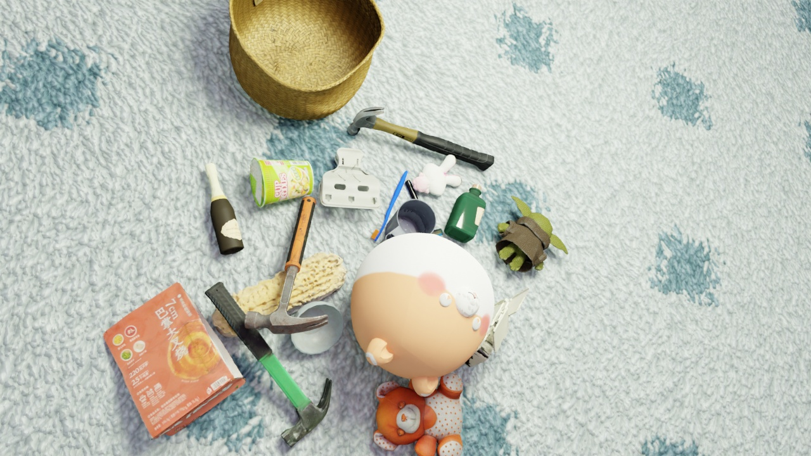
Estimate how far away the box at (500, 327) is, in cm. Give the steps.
Opposite edges: (527, 289), (467, 364)
Physical size across the view: about 19.2 cm
Size in pixels = sqrt((527 - 467)^2 + (364 - 289)^2) = 96 px
Focal length: about 580 px
Distance = focal length * physical size / size in pixels = 580 * 19.2 / 96 = 116.0 cm
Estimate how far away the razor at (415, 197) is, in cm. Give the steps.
Opposite edges: (405, 181), (440, 235)
Physical size across the view: about 14.0 cm
Size in pixels = sqrt((440 - 405)^2 + (235 - 181)^2) = 64 px
Distance = focal length * physical size / size in pixels = 580 * 14.0 / 64 = 126.9 cm
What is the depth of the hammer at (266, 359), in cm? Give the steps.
Opposite edges: (219, 282), (301, 438)
Physical size across the view: about 31.8 cm
Size in pixels = sqrt((301 - 219)^2 + (438 - 282)^2) = 176 px
Distance = focal length * physical size / size in pixels = 580 * 31.8 / 176 = 104.8 cm
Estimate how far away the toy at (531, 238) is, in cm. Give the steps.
Opposite edges: (512, 196), (566, 253)
Physical size across the view: about 17.5 cm
Size in pixels = sqrt((566 - 512)^2 + (253 - 196)^2) = 79 px
Distance = focal length * physical size / size in pixels = 580 * 17.5 / 79 = 128.5 cm
